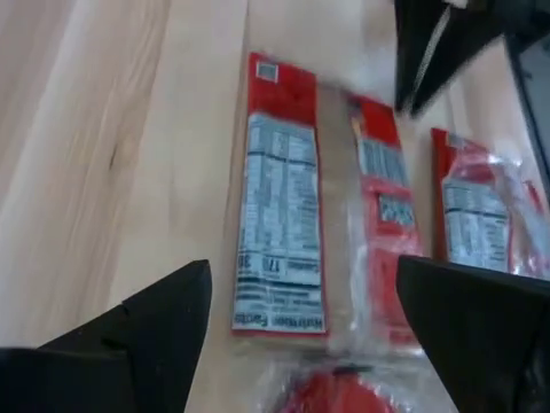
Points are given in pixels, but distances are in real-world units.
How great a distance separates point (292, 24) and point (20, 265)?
22.7 centimetres

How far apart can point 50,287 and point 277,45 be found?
0.200 m

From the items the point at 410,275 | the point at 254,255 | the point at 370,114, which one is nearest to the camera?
the point at 410,275

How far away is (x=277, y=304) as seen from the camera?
0.167m

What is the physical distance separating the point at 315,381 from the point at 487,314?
11.9cm

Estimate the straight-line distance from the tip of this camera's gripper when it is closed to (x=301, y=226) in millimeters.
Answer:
85

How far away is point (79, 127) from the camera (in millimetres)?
173

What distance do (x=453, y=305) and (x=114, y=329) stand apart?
6.7 centimetres

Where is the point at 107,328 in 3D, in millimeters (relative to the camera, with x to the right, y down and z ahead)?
(-31, 23, 68)

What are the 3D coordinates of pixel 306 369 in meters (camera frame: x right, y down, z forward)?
(0.014, 0.075, 0.169)

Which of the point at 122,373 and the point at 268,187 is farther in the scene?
the point at 268,187

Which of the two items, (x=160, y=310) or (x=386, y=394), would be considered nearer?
(x=160, y=310)

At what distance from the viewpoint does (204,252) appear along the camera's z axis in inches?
7.18

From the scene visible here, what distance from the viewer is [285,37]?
25.9 cm

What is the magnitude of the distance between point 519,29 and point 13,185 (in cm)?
28.9

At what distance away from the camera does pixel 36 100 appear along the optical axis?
0.169 m

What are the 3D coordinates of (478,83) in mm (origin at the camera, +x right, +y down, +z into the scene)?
(185, -112, 338)

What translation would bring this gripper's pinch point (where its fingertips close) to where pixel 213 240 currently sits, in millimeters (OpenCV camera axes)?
(-39, -3, 77)

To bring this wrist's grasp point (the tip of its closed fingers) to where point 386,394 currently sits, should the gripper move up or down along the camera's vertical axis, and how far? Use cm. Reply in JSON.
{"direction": "down", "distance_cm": 6.9}

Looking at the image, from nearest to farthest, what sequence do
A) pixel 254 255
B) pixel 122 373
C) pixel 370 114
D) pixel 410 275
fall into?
pixel 122 373, pixel 410 275, pixel 254 255, pixel 370 114

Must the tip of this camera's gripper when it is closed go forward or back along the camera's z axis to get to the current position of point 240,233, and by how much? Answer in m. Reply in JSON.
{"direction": "forward", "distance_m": 0.071}

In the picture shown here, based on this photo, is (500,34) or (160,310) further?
(500,34)

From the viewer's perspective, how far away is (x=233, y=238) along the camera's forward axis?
0.190 meters

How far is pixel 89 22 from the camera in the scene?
195 millimetres

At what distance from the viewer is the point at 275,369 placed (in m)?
0.171

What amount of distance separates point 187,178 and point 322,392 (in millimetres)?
121

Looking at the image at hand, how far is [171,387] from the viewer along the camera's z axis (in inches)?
3.08
